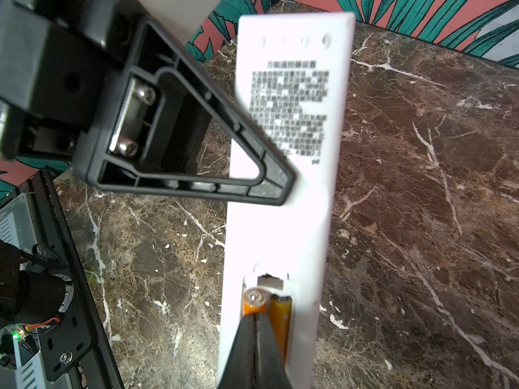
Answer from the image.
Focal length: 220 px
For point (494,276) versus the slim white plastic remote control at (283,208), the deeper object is point (494,276).
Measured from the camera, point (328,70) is 8.9 cm away.
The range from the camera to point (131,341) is 28.4 cm.
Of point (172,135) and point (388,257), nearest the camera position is point (172,135).
